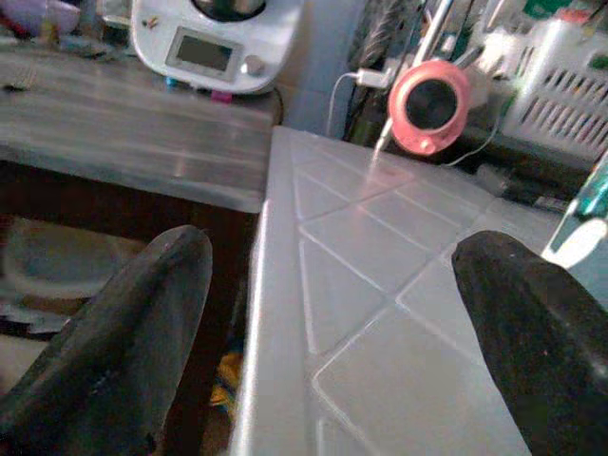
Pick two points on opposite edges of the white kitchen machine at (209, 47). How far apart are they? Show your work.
Physical size ≈ 26.4 cm
Edges: (135, 47), (291, 47)
Size in the image = 291 - 135 = 156 px
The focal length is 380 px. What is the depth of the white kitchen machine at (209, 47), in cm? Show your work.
Depth = focal length × physical size / size in the image = 380 × 26.4 / 156 = 64.3 cm
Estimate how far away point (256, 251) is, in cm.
27.5
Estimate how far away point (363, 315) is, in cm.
23.2
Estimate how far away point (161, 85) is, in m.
0.64
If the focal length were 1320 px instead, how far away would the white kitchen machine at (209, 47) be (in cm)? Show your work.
Depth = focal length × physical size / size in the image = 1320 × 26.4 / 156 = 223.4 cm
